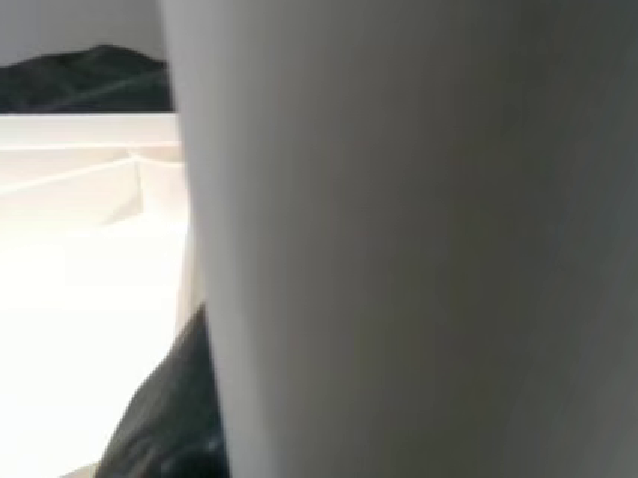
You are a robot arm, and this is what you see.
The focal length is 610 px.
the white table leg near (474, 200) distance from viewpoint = 47 mm
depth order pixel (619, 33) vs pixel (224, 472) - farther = Pixel (224, 472)
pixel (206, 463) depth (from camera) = 64 mm
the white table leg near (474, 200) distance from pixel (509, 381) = 18 mm
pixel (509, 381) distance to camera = 54 mm
